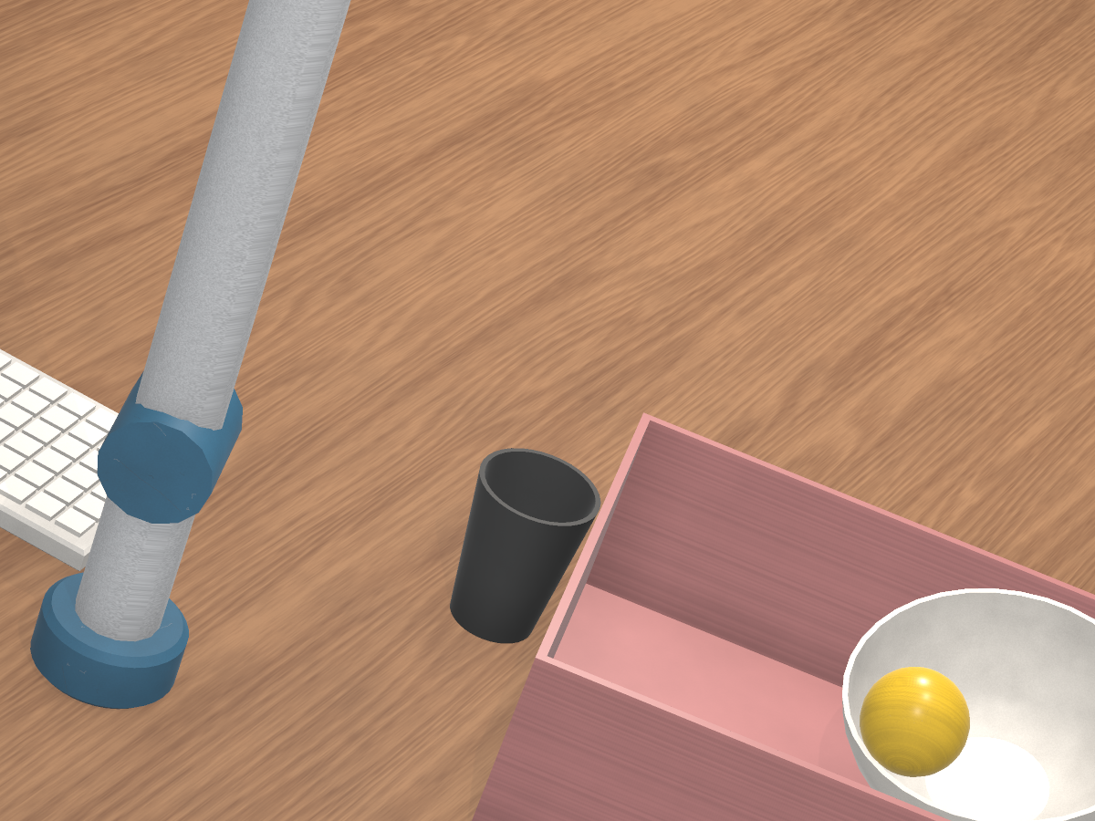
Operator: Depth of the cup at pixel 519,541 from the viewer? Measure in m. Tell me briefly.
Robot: Maybe 1.96 m.
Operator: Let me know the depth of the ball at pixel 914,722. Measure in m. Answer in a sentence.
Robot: It's roughly 1.84 m from the lens.
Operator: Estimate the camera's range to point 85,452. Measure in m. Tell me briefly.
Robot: Estimated at 2.01 m.
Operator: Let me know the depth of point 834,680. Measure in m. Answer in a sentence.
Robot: That's 2.07 m.
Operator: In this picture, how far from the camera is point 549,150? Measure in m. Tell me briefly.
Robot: 2.50 m or so.
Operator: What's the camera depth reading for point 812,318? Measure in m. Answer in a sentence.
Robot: The depth is 2.42 m.
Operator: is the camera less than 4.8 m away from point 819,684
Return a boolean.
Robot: true
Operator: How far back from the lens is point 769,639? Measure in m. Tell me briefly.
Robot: 2.07 m.
